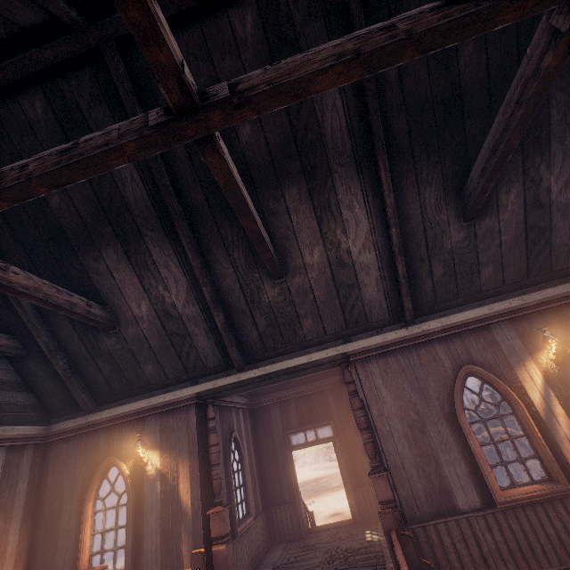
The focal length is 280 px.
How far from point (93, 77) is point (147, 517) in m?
8.50

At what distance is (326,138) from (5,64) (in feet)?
17.6

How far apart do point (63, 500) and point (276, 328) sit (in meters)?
6.14

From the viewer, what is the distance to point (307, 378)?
10164 millimetres

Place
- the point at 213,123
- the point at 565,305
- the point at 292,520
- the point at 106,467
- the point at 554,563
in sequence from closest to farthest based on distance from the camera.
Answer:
the point at 213,123, the point at 554,563, the point at 565,305, the point at 106,467, the point at 292,520

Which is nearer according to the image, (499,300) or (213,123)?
(213,123)

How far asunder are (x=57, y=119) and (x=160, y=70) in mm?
4232

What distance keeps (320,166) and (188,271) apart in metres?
3.43

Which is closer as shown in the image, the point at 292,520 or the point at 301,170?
the point at 301,170

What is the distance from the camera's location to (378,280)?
20.2ft

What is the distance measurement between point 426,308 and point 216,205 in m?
5.04

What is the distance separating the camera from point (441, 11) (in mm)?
2625

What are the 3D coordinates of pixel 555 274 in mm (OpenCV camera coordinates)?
(5813, -220, 6129)

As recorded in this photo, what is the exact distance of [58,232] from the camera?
5832 mm

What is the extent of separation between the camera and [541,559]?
174 inches

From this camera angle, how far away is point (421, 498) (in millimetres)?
5070

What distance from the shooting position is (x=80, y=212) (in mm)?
5699

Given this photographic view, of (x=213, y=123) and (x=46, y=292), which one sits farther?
(x=46, y=292)

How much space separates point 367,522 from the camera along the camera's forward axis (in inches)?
321

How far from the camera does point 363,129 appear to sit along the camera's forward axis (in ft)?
17.1

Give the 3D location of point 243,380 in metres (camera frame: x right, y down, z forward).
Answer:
(-0.96, 2.21, 6.57)

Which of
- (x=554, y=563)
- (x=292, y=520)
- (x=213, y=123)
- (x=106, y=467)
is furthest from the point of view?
(x=292, y=520)

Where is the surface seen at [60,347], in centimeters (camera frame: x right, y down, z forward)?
(-528, 148, 670)
